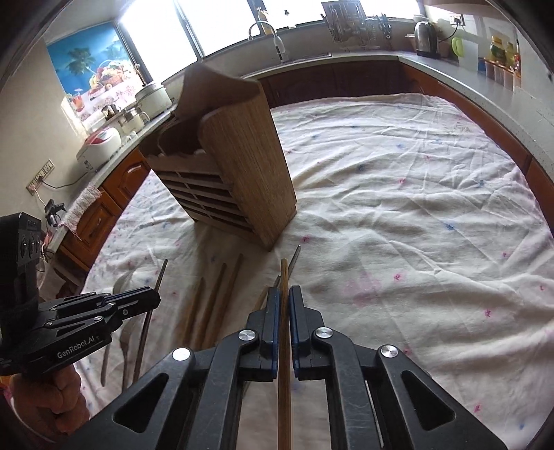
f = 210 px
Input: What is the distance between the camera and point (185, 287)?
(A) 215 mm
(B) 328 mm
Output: (A)
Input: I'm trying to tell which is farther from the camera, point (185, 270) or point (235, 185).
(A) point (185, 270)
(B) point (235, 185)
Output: (A)
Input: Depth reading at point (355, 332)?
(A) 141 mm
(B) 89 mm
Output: (A)
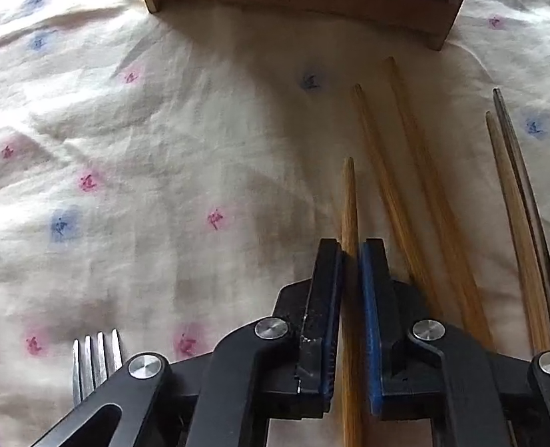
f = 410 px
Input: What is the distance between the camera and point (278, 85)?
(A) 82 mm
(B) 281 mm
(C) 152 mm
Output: (C)
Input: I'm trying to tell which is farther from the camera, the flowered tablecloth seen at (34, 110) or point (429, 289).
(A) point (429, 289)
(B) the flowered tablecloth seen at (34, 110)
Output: (B)
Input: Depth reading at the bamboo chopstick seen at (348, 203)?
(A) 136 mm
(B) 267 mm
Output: (A)
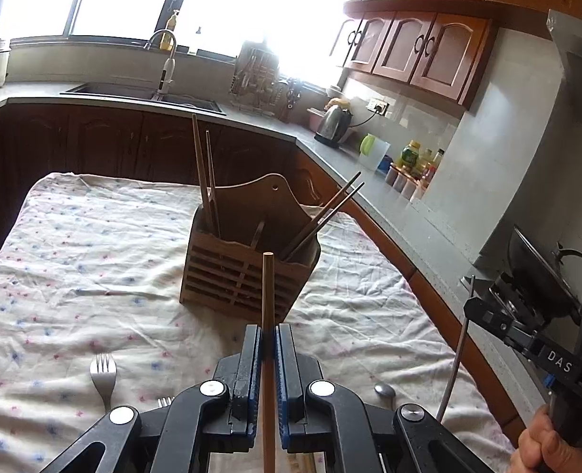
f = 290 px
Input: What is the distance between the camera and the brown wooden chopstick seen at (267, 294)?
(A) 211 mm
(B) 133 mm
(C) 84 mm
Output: (B)
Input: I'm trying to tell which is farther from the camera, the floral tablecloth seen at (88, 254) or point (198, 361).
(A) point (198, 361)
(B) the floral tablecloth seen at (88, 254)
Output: (B)
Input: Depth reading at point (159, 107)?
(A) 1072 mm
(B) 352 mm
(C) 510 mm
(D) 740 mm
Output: (A)
